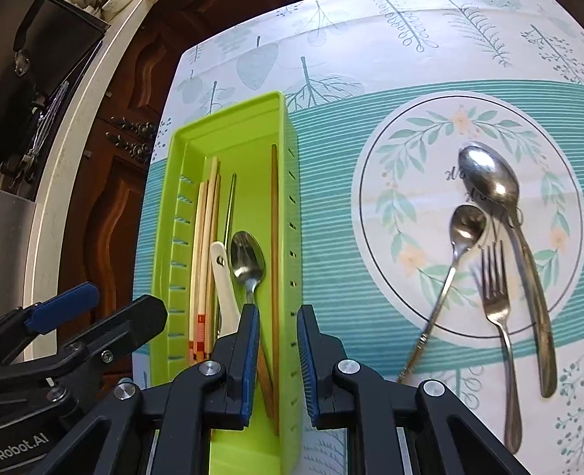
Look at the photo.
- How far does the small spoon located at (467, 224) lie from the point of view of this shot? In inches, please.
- Roughly 6.4 in from the viewpoint.
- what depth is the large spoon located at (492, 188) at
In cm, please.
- 15.8 cm from the camera.
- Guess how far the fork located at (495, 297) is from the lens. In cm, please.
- Looks like 14.9 cm.
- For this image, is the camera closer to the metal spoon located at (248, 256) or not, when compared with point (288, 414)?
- No
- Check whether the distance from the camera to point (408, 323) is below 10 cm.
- No
